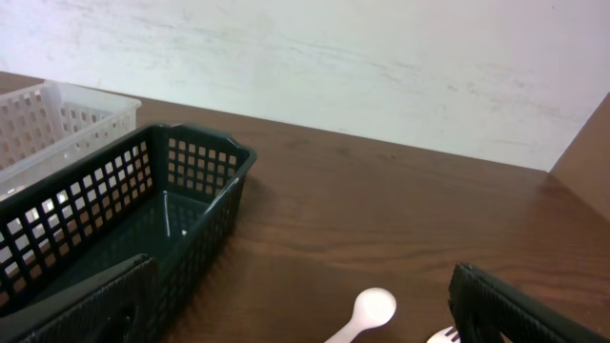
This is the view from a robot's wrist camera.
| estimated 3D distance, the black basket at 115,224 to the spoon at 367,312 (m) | 0.26 |
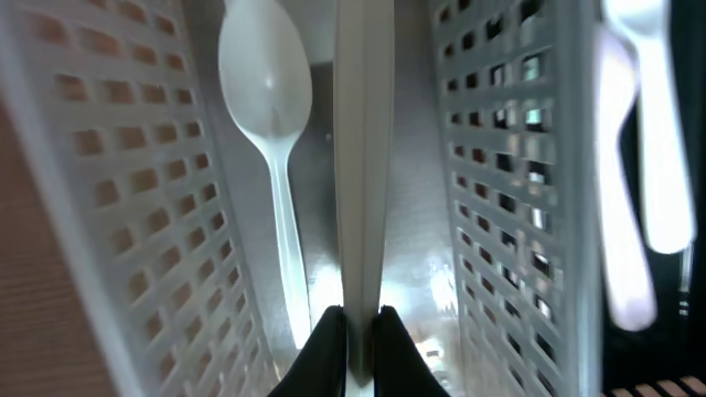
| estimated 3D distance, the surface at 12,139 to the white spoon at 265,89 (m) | 0.12 |
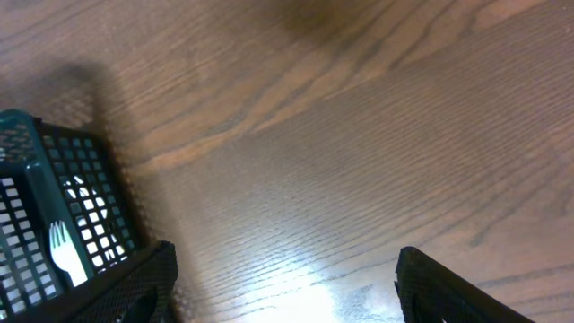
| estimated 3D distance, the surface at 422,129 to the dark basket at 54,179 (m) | 0.31 |
